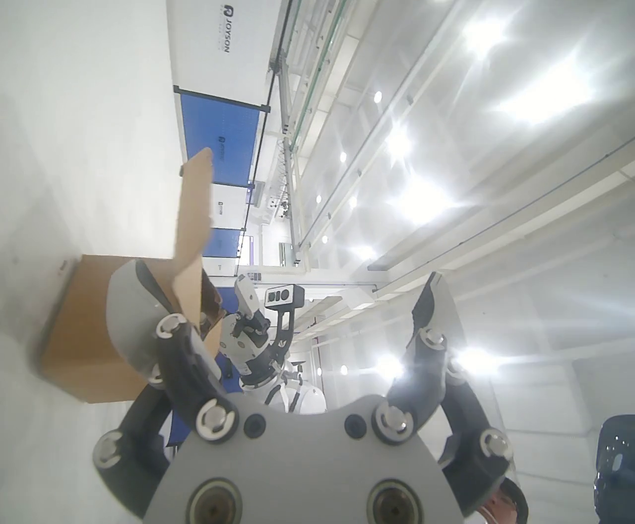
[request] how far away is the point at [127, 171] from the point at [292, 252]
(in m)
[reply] 7.337 m
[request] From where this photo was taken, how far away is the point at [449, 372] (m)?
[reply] 0.082 m
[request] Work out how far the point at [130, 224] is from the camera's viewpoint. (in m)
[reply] 0.270 m
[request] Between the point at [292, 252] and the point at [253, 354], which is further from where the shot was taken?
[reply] the point at [292, 252]
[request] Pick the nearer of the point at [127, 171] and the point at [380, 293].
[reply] the point at [127, 171]
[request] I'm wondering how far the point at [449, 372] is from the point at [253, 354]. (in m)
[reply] 0.267 m
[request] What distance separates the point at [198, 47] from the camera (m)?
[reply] 2.227 m
